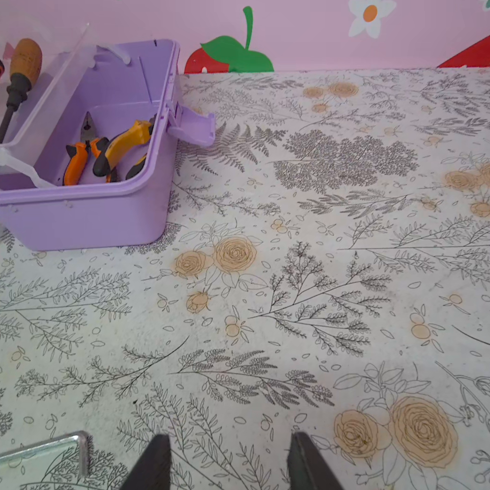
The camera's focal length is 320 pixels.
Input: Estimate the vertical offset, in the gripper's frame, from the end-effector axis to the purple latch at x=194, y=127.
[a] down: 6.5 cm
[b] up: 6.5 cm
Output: b
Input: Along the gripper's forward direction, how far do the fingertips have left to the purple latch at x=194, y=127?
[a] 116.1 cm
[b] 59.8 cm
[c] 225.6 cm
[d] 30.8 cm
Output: d
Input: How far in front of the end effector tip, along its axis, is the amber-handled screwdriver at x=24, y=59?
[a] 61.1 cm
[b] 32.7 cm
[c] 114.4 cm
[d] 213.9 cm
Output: b
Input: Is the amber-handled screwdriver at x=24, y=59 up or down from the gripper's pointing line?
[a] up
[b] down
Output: a
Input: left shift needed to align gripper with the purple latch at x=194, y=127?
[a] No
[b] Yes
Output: b
